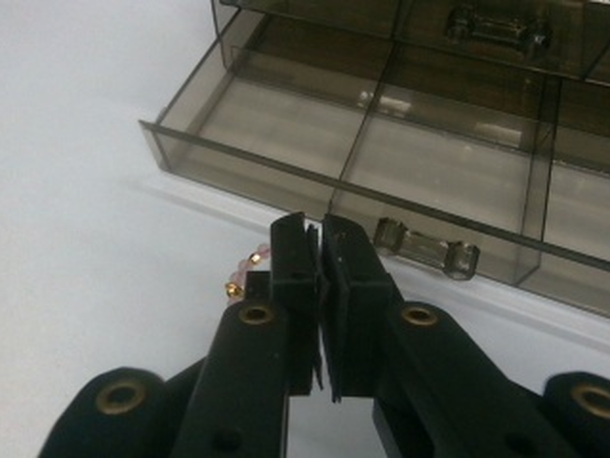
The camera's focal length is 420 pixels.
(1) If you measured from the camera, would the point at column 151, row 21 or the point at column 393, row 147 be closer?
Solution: point at column 393, row 147
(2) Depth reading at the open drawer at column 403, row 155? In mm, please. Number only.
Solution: 189
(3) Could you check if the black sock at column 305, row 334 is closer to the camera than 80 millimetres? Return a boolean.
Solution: not in the image
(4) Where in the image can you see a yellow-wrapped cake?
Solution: not in the image
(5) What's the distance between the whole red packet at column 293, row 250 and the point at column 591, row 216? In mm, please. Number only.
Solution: no whole red packet in this image
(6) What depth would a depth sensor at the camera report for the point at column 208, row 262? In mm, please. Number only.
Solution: 159
